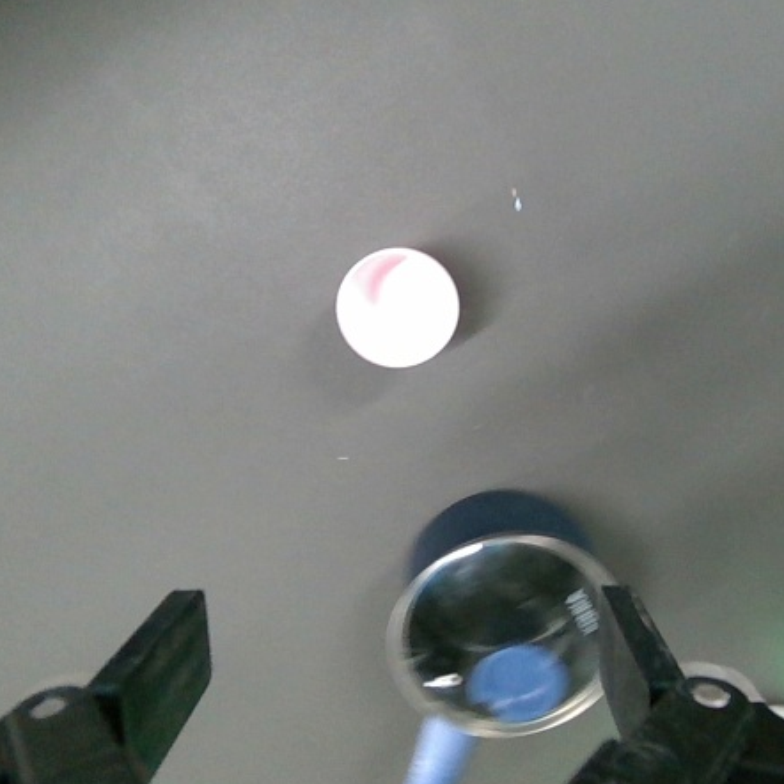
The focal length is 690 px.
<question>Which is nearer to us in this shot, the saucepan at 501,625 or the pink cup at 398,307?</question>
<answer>The pink cup</answer>
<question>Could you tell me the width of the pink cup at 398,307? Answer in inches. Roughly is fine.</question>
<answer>3 in</answer>
